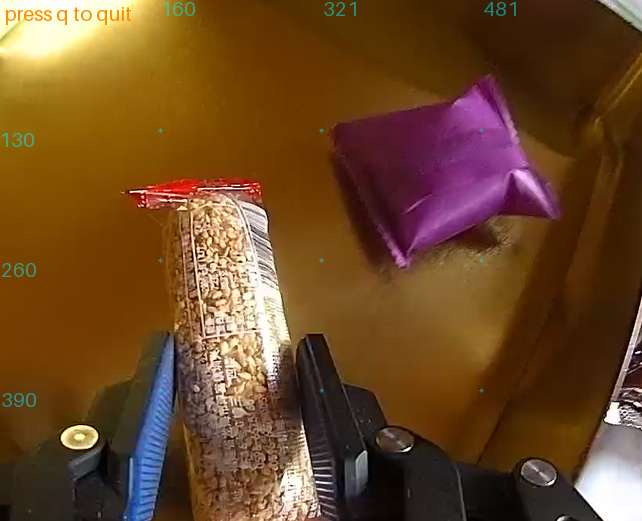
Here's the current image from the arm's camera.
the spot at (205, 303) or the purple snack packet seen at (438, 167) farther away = The purple snack packet seen at (438, 167).
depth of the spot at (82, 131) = 6.6 inches.
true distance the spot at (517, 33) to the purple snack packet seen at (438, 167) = 4.0 inches.
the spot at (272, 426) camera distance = 4.3 inches.
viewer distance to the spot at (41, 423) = 5.3 inches.
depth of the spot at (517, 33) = 7.3 inches.
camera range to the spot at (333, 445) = 3.3 inches.
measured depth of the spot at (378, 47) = 7.5 inches.
